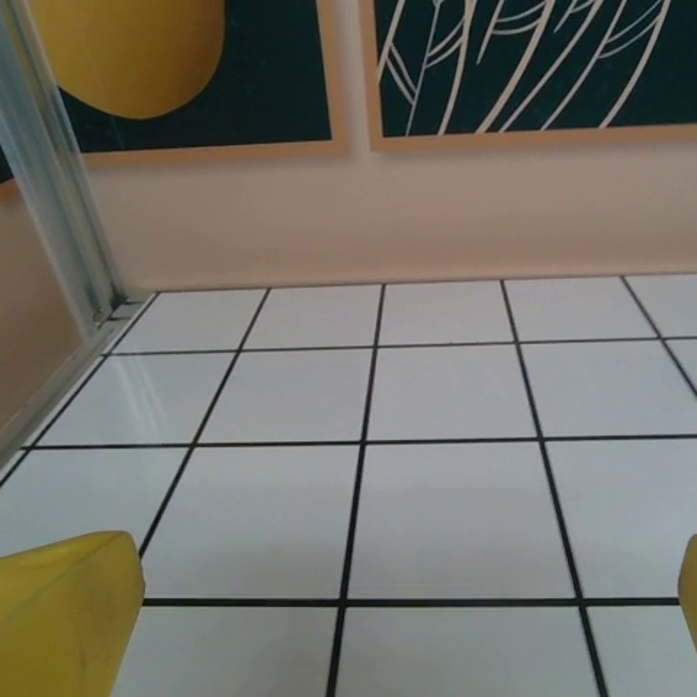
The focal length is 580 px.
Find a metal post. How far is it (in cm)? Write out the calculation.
Location: (28, 161)
Edge pixels: (12, 170), (76, 143)
Size in pixels = sqrt((76 - 12)**2 + (170 - 143)**2) = 69 px
Real size ~ 5.5 cm
Distance from the camera = focal length * real size / size in pixels = 580 * 5.5 / 69 = 46.2 cm
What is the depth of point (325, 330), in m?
0.435
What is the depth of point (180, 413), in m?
0.360
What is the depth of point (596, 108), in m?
0.449
